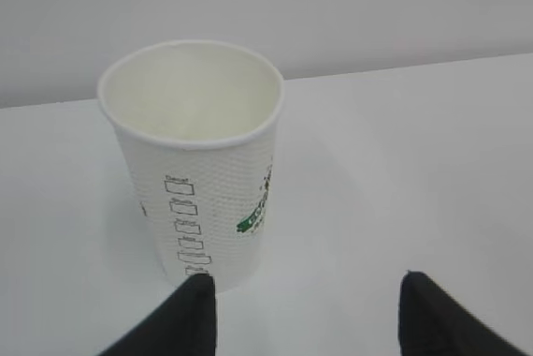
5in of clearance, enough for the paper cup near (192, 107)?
yes
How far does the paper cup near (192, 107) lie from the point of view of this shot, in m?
0.258
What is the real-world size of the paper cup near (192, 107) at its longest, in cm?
12.3
